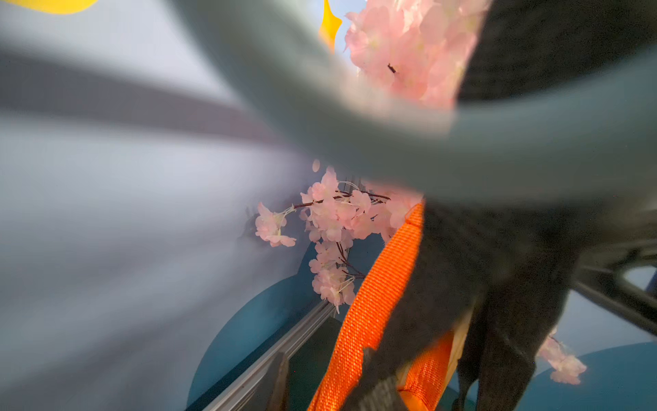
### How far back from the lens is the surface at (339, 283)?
14.7in

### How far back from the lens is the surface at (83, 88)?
6.0in

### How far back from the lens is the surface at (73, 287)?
7.1in

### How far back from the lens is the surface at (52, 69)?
5.5in

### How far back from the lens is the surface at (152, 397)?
10.8in

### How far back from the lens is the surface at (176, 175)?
8.6in

